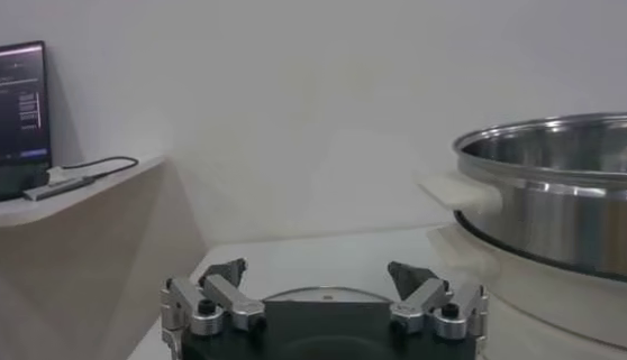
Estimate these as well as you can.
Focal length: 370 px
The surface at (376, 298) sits 20 inches from the camera.
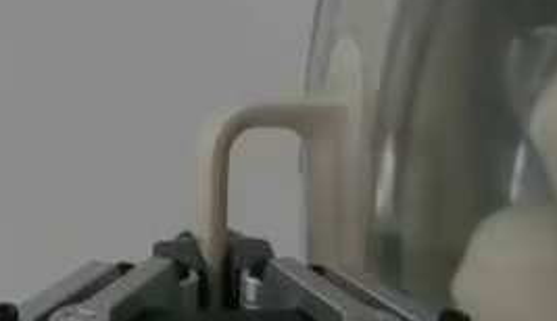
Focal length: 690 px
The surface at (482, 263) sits 11 inches from the camera.
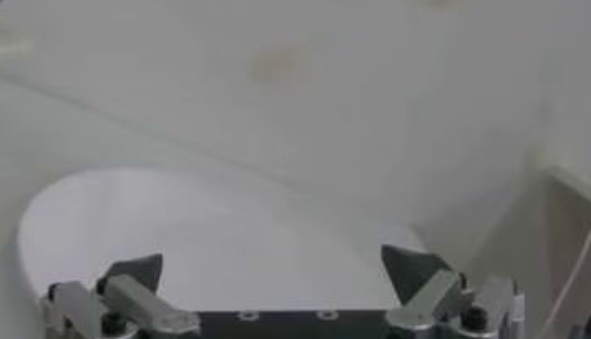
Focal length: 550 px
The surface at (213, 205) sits 21 inches from the camera.
